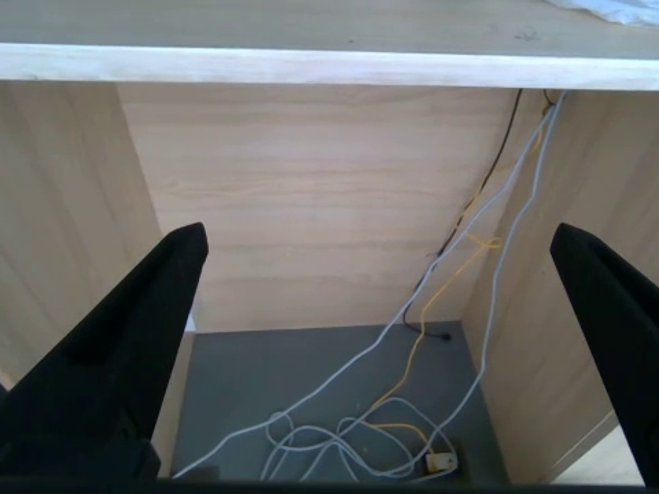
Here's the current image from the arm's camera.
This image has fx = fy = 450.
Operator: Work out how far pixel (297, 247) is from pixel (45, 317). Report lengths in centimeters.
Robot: Approximately 51.7 centimeters
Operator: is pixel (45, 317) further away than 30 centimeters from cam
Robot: Yes
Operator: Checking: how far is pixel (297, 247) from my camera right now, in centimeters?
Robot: Approximately 94.3 centimeters
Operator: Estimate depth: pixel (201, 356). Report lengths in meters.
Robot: Approximately 1.090 meters
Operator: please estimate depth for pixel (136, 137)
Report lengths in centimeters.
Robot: Approximately 72.9 centimeters
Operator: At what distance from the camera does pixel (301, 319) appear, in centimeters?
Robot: Approximately 112.8 centimeters
